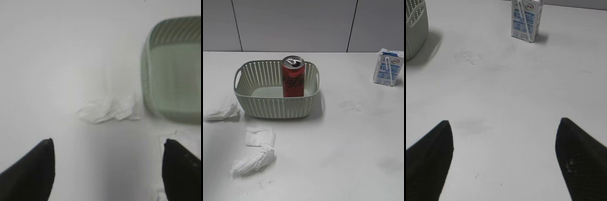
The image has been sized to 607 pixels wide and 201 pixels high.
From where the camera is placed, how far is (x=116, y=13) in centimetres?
38.7

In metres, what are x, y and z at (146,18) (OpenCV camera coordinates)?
(0.080, -0.142, 0.389)

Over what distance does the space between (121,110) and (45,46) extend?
6.51 inches

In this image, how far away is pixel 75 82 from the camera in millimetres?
379

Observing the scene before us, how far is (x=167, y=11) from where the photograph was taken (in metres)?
0.391

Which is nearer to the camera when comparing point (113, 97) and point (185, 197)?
point (185, 197)

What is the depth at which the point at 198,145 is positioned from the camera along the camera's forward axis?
1.253 ft

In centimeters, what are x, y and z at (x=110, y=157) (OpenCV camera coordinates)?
(1.6, 9.5, 37.6)

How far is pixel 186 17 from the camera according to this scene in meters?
0.355

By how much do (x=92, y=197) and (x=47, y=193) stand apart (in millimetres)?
288

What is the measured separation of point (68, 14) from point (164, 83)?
200 mm

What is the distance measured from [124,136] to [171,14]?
8.92 inches

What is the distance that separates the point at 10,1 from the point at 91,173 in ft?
1.029

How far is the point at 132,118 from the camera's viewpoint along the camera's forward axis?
0.373 m

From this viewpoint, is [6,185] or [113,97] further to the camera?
[113,97]

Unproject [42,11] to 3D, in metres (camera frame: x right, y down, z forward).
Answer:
(-0.097, -0.149, 0.381)

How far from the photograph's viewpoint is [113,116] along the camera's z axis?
375 millimetres

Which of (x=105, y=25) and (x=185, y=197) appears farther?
(x=105, y=25)

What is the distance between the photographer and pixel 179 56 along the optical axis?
1.276ft

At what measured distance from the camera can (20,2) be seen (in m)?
0.379

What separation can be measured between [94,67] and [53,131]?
12.6cm
